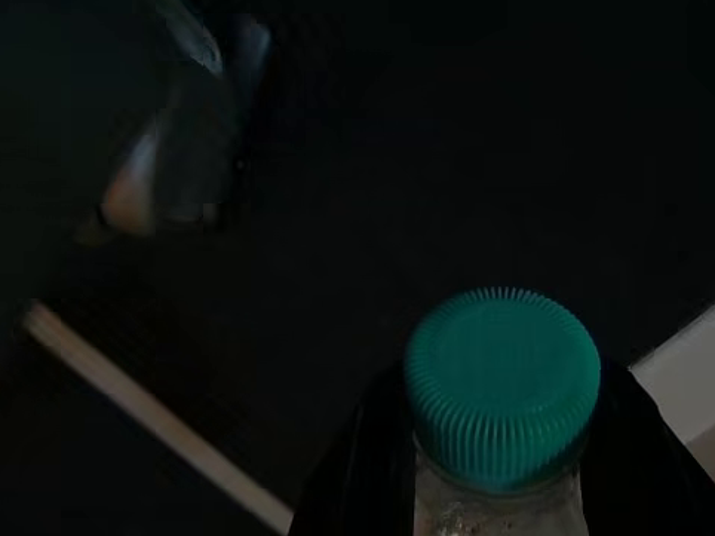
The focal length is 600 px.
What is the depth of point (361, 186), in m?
0.545
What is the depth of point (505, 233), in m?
0.581
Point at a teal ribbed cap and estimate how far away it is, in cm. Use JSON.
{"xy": [502, 364], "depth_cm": 8.0}
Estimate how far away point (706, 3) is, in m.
0.548
